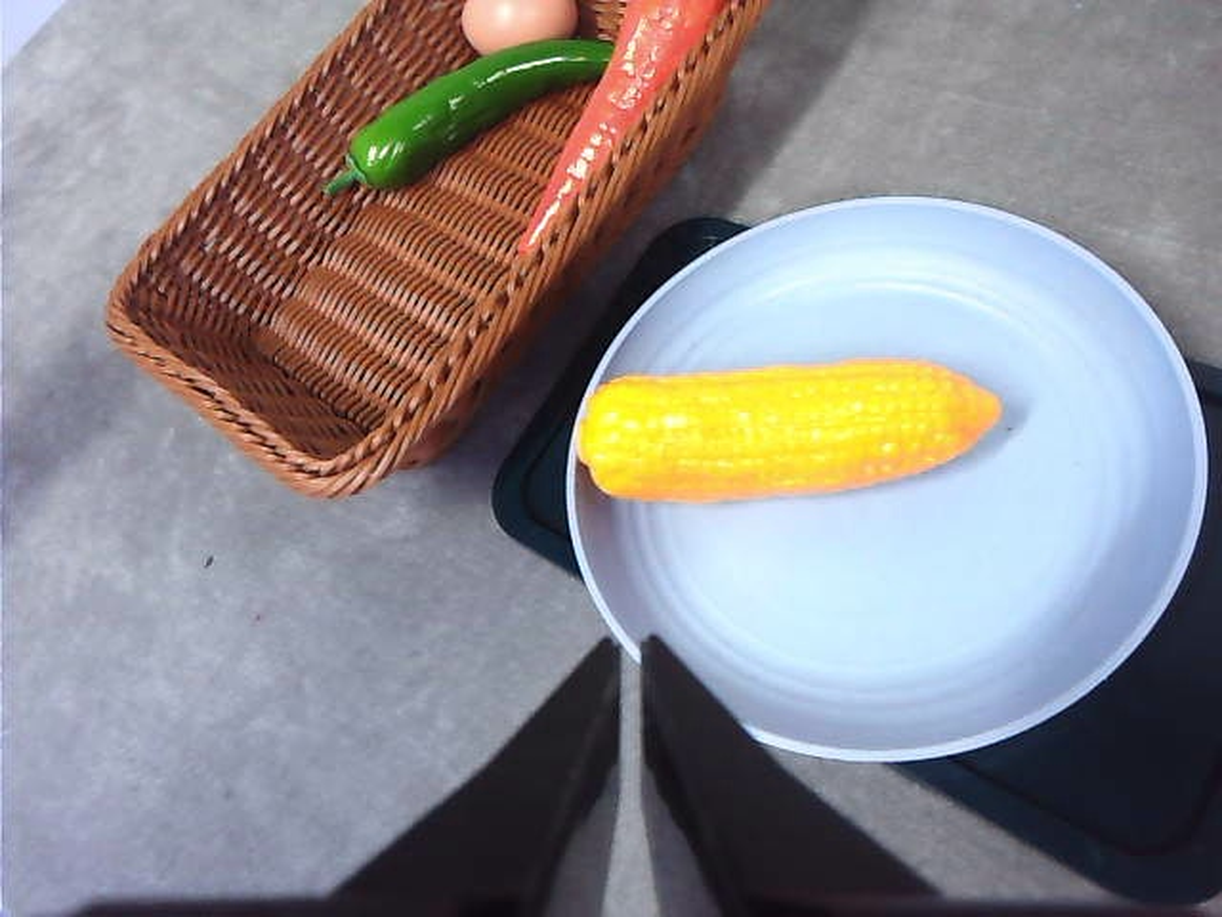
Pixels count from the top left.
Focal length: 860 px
Since the plate at (x=1070, y=631) won't move, the corn must go to the right in the image to meet it.
Compared with the corn, the green pepper is, in distance from the camera, farther.
Carrying the corn to the green pepper means a horizontal move to the left in the frame.
Distance to the camera of the plate at (x=1070, y=631), compared with the green pepper: closer.
For the green pepper versus the plate at (x=1070, y=631) in the camera frame, the vertical direction is up.
To reach the carrot, the plate at (x=1070, y=631) would have to move horizontally in the image, toward the left.
Along the image's vertical axis, the corn is displaced from the green pepper in this direction: down.
